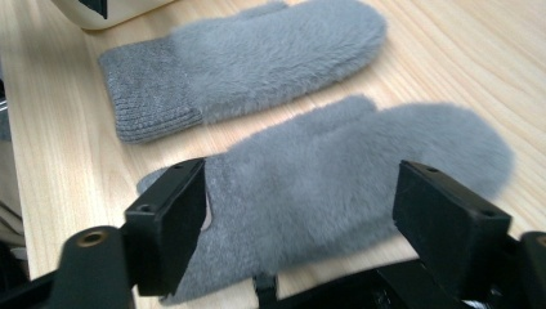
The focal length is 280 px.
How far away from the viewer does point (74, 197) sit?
about 20.6 cm
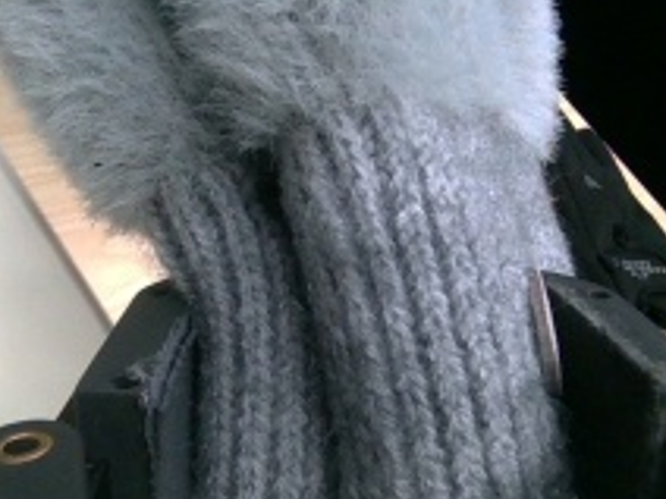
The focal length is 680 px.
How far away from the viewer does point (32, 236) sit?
about 17.7 cm
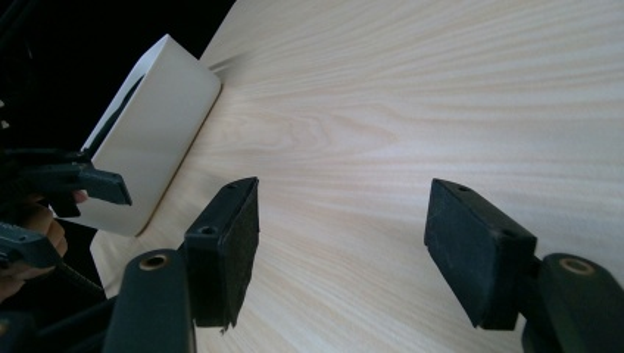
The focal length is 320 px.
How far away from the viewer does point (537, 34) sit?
about 16.1 cm
